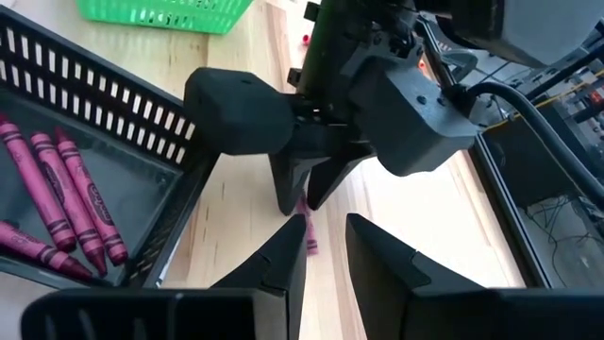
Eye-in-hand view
> Should the camera pan right to bring the green tray @ [200, 15] to the centre of the shot?
no
> Starting at the middle of the photo, does the path to the magenta crayon @ [49, 208] head towards or away from the left border?
towards
> Suppose a camera move to centre the black basket @ [66, 90] is too large. Which side of centre will the black basket @ [66, 90] end up on, right or left?
right
